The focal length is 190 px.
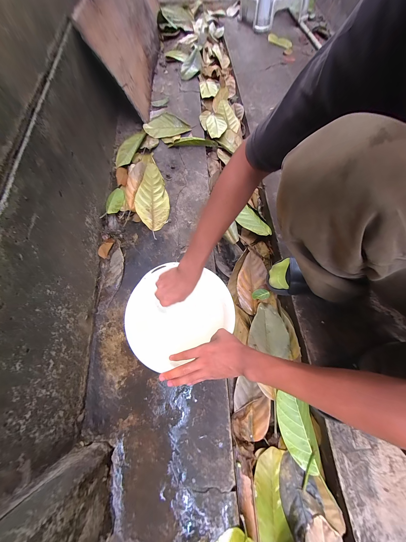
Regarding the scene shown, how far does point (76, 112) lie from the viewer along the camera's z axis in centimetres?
51.6

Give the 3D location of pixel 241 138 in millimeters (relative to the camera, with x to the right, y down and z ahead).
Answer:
(168, -582, 822)

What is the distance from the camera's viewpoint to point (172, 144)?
0.760m

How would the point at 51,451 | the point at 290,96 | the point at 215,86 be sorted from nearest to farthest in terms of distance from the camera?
the point at 290,96 → the point at 51,451 → the point at 215,86

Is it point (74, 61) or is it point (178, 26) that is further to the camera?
point (178, 26)

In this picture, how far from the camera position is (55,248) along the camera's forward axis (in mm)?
405

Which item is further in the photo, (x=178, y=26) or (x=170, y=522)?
(x=178, y=26)

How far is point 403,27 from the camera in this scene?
14.3cm

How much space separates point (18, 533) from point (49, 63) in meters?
0.830

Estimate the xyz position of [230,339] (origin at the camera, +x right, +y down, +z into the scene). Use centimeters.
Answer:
(5.6, 13.8, 37.5)

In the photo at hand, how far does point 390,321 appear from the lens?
1.566ft

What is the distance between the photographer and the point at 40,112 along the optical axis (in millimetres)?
390

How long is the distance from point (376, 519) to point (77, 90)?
4.068 feet

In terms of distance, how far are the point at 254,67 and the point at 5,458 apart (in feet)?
5.145

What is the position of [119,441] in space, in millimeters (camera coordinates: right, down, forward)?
(-187, 379, 417)

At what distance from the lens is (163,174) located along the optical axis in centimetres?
69.3

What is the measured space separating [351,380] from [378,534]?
40.4cm

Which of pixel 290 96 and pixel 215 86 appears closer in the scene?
pixel 290 96

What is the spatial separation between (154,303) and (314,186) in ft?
1.311

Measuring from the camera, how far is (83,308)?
48.1cm

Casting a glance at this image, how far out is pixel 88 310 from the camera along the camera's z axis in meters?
0.502

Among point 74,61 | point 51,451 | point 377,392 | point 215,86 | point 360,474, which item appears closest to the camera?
point 377,392

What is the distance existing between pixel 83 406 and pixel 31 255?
36.1 centimetres
